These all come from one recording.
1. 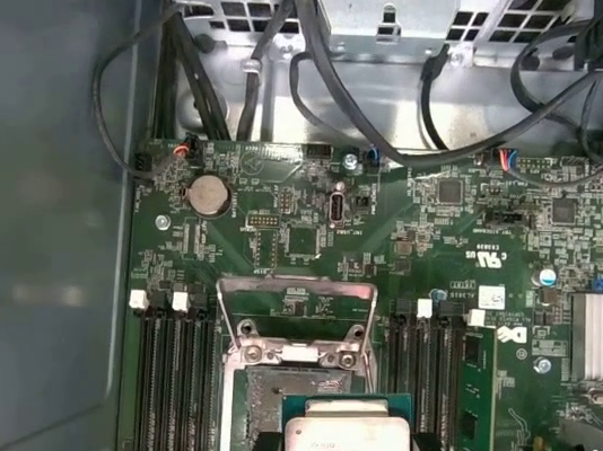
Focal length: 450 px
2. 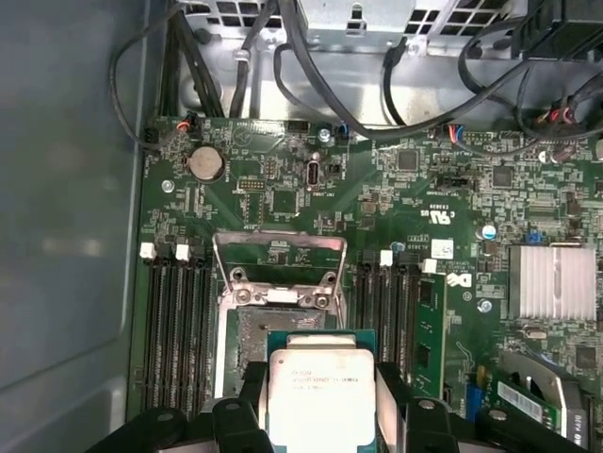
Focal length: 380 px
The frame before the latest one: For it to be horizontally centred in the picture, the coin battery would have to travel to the right.
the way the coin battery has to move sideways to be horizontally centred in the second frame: right.
